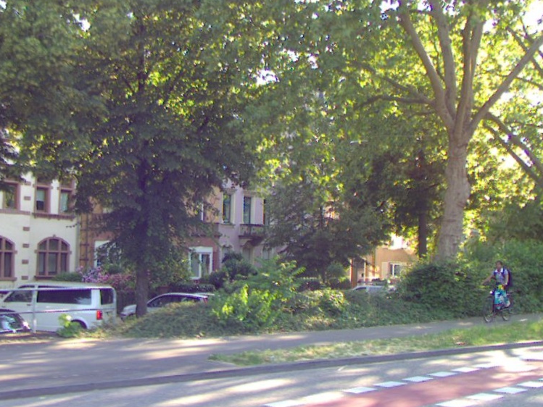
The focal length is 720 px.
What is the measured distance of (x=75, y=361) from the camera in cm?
978

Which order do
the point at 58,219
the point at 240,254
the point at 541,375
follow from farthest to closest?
the point at 240,254 > the point at 58,219 > the point at 541,375

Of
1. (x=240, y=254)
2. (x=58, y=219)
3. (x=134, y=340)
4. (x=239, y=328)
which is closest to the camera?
(x=134, y=340)

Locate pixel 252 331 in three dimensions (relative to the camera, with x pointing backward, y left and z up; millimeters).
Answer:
(-14654, 390, -2484)

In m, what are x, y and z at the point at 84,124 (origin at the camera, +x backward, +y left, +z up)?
(-23.46, 6.18, 2.56)

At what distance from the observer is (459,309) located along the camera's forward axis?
20675 millimetres

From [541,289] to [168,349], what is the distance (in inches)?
679

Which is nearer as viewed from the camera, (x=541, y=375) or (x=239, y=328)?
(x=541, y=375)

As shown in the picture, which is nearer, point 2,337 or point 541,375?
point 541,375

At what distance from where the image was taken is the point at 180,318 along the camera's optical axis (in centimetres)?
1418

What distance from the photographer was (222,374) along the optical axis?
993cm

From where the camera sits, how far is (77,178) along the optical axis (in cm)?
2548

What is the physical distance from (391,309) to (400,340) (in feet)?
16.1

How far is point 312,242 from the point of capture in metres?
35.5

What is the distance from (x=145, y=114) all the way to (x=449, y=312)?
423 inches

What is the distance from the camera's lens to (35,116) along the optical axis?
1810 cm

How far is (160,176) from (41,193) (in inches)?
457

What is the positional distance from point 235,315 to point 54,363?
5.60 metres

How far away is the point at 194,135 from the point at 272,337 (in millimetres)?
13790

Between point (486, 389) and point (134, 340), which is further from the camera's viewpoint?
point (134, 340)

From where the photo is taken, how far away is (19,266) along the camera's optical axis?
120 ft

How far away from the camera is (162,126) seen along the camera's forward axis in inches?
931

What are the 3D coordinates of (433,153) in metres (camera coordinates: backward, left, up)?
(-41.72, -8.40, 2.53)
